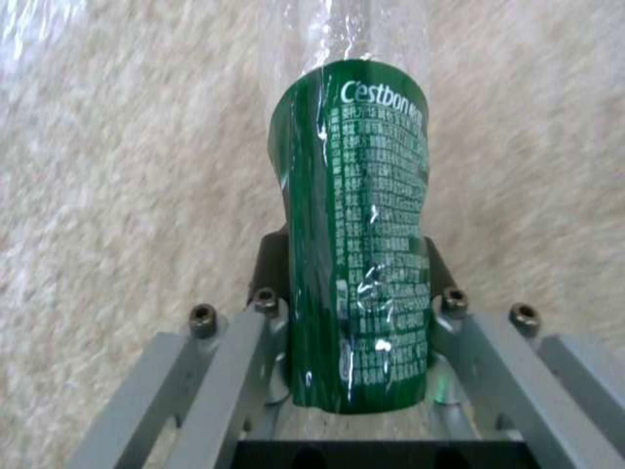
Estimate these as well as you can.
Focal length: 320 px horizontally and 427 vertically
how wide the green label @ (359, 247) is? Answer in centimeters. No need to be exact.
Maybe 4 cm.

